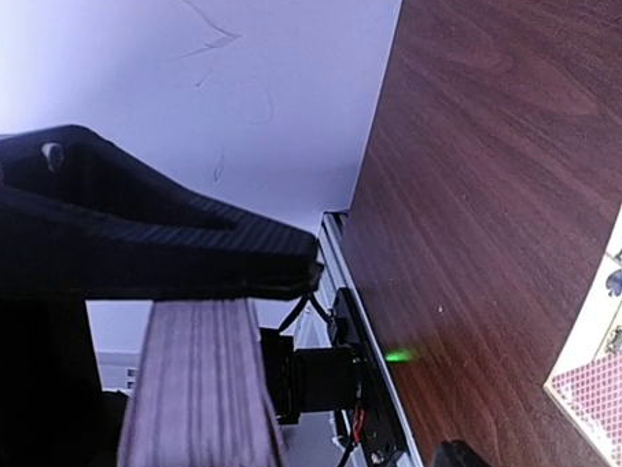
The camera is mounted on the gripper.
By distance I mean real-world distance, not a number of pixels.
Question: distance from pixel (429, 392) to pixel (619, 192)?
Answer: Around 8.3 inches.

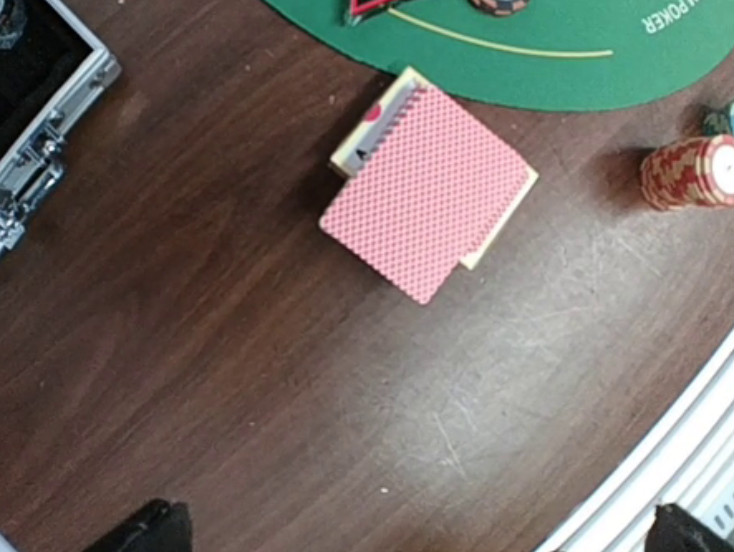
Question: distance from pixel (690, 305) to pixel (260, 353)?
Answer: Around 10.6 inches.

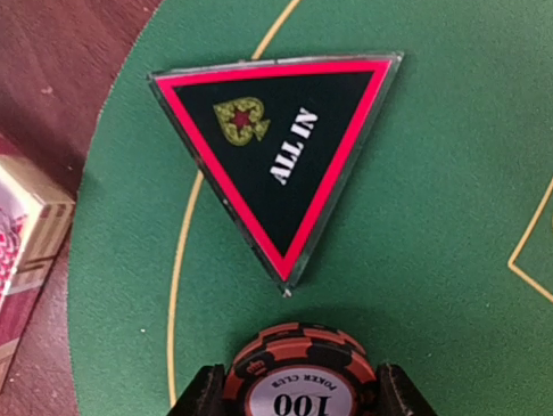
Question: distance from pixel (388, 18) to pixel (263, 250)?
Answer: Around 2.9 inches.

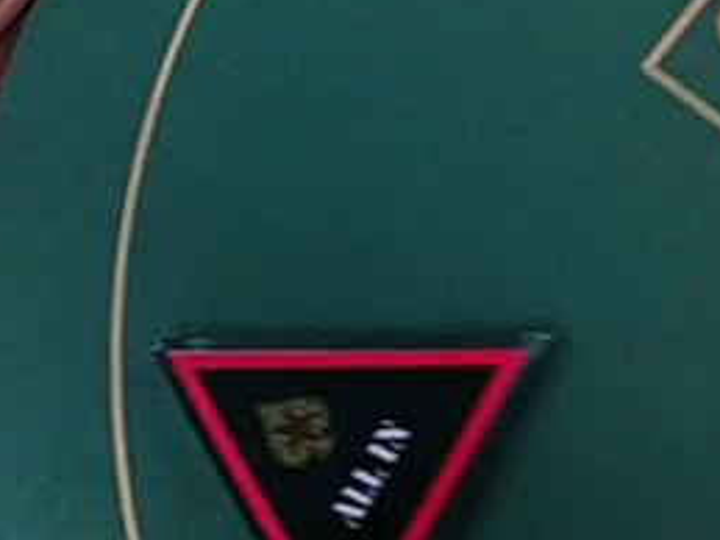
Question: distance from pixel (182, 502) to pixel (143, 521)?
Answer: Around 0.3 inches.

